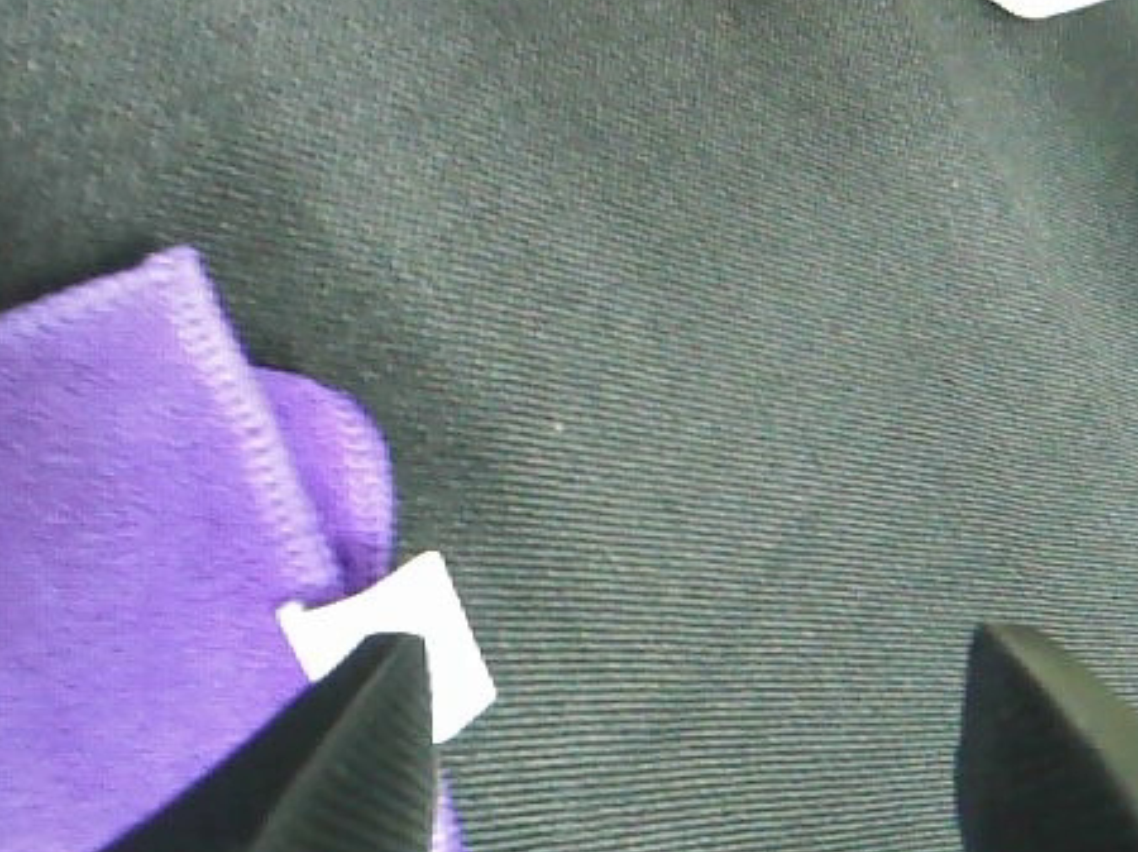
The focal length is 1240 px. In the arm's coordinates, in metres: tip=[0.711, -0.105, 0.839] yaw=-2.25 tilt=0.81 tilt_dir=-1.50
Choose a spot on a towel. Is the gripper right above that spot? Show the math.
Towel: pixel (69, 600)
Spot straight below the gripper: (283, 656)
Error right in the picture: about -0.034 m
Error up in the picture: about 0.009 m
Picture right, in the arm's axes = (cos(yaw), sin(yaw)) = (cos(-2.25), sin(-2.25)) = (-0.628, -0.778)
Picture up, in the arm's axes = (-sin(yaw), cos(yaw)) = (0.778, -0.628)
Move = error right * picture right + error up * picture up = -0.034 * (-0.628, -0.778) + 0.009 * (0.778, -0.628) = (0.028, 0.021) m
Goal = tip + move = (0.711, -0.105) + (0.028, 0.021) = (0.739, -0.084) m
Distance to move = sqrt(0.028^2 + 0.021^2) = 0.035 m
Lined up (within 0.02 m)? 0.035 >= 0.02, so no
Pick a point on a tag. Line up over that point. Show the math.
Tag: pixel (453, 666)
Spot straight below the gripper: (283, 656)
Error right in the picture: about 0.027 m
Error up in the picture: about -0.002 m
Picture right, in the arm's axes = (cos(yaw), sin(yaw)) = (cos(-2.25), sin(-2.25)) = (-0.628, -0.778)
Picture up, in the arm's axes = (-sin(yaw), cos(yaw)) = (0.778, -0.628)
Move = error right * picture right + error up * picture up = 0.027 * (-0.628, -0.778) + (-0.002) * (0.778, -0.628) = (-0.019, -0.020) m
Goal = tip + move = (0.711, -0.105) + (-0.019, -0.020) = (0.692, -0.125) m
Distance to move = sqrt((-0.019)^2 + (-0.020)^2) = 0.028 m
Already lined up (within 0.02 m)? 0.028 >= 0.02, so no
